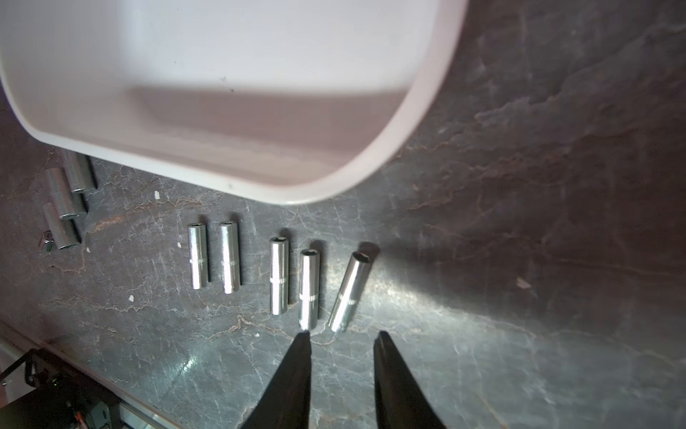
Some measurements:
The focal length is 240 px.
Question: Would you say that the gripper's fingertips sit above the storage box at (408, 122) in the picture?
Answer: No.

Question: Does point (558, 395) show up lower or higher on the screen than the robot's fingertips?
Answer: In the photo, point (558, 395) appears lower than the robot's fingertips.

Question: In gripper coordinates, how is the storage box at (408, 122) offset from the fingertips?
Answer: 0.6 inches right, 3.1 inches up and 0.0 inches back, gripper frame.

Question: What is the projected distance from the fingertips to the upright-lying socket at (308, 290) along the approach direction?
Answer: The upright-lying socket at (308, 290): 1.9 inches.

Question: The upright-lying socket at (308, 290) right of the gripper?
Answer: No.

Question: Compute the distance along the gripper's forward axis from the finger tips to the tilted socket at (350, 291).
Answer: 1.6 inches forward.

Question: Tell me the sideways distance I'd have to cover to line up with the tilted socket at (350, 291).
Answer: Around 0.2 inches right.

